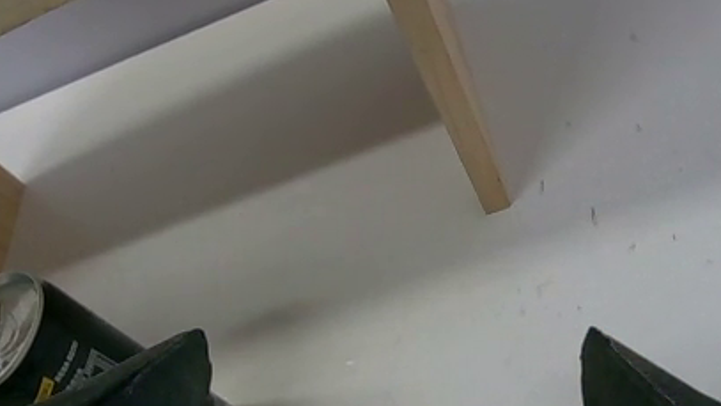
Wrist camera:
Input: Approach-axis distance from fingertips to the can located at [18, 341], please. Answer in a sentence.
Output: To be level with the can located at [18, 341], the gripper must still advance 5.6 cm.
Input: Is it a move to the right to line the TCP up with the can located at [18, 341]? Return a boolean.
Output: False
